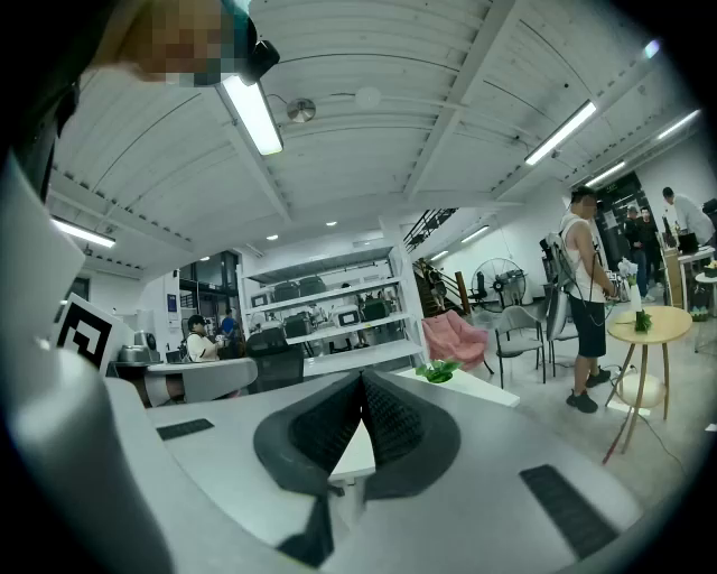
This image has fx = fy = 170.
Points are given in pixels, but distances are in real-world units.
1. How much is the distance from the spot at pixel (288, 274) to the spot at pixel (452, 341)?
237 cm
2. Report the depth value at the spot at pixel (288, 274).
211 cm
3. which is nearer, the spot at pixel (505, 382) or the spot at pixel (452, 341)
the spot at pixel (505, 382)
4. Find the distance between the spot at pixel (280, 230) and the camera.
251 cm
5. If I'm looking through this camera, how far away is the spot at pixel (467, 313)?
460 cm
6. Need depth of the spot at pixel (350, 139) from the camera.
150 cm
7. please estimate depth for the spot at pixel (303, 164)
170 cm
